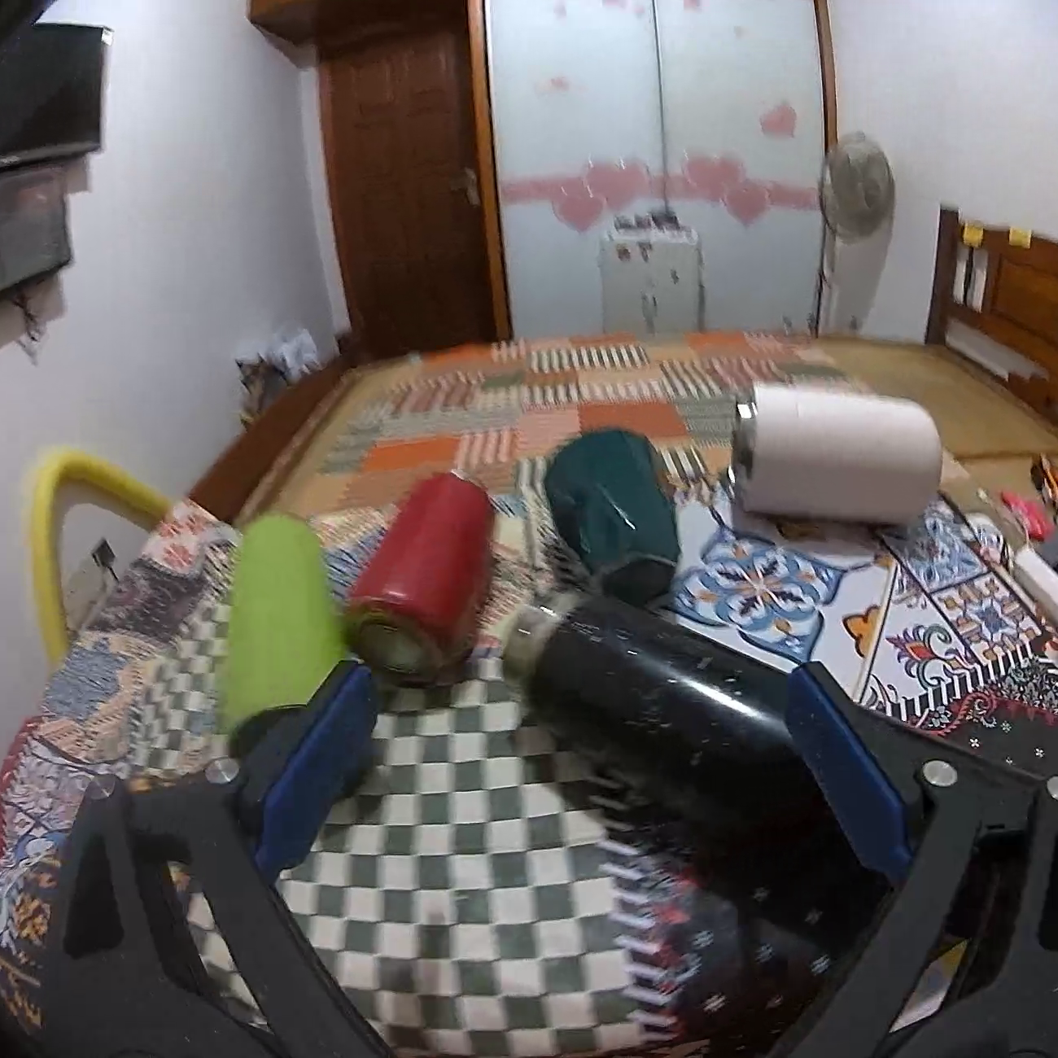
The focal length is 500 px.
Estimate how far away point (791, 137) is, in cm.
154.4
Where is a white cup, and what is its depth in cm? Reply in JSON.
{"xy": [841, 465], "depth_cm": 26.7}
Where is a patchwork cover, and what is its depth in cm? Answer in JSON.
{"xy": [580, 391], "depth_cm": 99.8}
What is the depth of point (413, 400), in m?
1.034
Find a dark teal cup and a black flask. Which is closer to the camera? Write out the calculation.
Dark teal cup: at (613, 513), depth ≈ 24.0 cm
Black flask: at (662, 709), depth ≈ 14.9 cm
Compare the depths: 14.9 < 24.0
Closer: black flask
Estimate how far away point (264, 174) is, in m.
1.475
